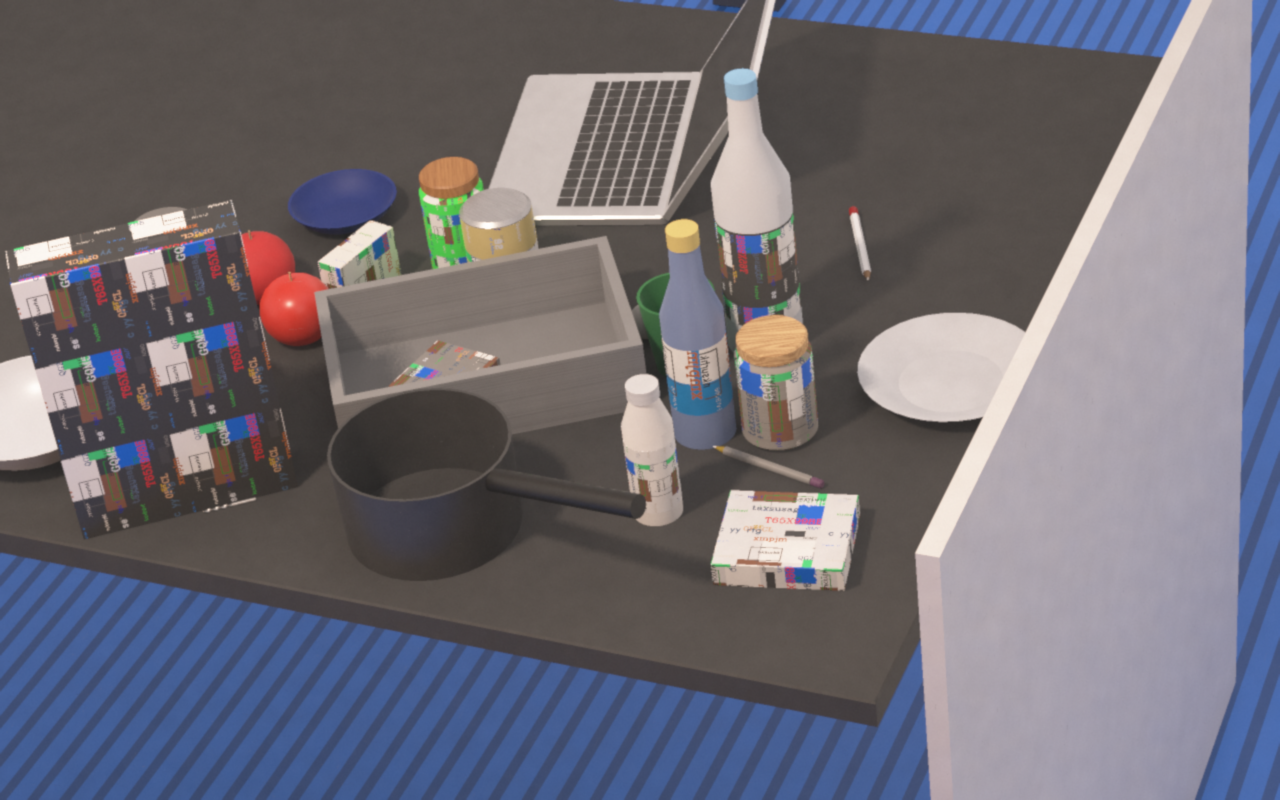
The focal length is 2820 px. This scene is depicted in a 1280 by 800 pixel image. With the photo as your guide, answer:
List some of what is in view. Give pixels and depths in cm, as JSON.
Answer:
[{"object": "bottle", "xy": [695, 346], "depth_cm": 261.3}, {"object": "laptop", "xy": [624, 135], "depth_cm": 314.1}]

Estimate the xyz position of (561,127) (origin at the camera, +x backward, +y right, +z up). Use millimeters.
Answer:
(-3172, -88, 306)

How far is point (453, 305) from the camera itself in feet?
9.397

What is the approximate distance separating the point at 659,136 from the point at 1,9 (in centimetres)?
96.5

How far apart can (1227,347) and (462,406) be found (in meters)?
1.064

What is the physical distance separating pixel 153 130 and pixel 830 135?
79.6 centimetres

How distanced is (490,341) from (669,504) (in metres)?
0.362

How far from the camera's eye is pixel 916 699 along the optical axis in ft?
12.269

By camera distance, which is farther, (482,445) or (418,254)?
(418,254)

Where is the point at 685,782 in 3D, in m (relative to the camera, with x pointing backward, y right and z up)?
(-3.660, 0.059, -0.496)

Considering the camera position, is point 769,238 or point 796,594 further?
point 769,238

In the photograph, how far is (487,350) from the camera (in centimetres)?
284.9

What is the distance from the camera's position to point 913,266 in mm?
2895

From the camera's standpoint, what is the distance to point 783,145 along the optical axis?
3113 mm

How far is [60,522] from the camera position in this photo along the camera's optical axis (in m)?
2.698

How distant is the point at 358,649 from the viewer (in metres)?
3.942

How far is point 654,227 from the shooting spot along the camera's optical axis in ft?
9.863
